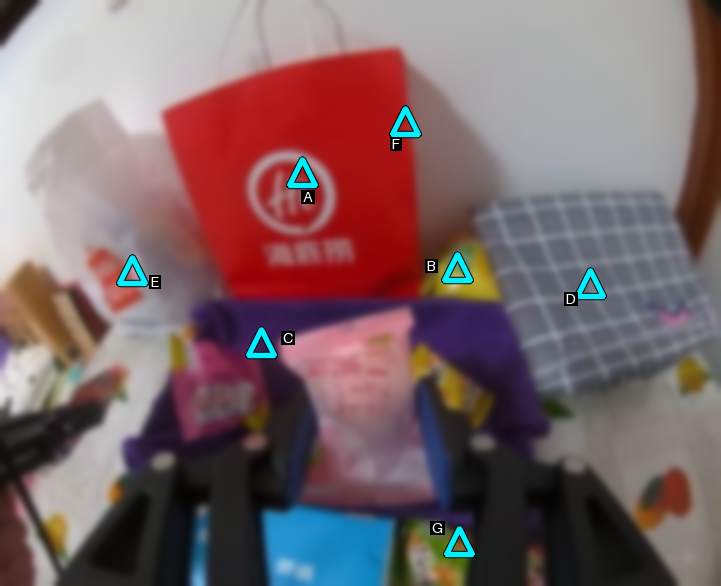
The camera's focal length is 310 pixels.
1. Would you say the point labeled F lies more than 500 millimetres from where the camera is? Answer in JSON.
{"result": false}
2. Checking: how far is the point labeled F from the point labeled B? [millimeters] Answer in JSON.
{"result_mm": 162}
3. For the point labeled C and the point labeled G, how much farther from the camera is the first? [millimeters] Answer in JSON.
{"result_mm": 206}
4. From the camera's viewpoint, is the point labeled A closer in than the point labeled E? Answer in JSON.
{"result": true}
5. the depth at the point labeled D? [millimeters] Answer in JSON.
{"result_mm": 272}
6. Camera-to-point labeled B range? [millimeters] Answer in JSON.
{"result_mm": 319}
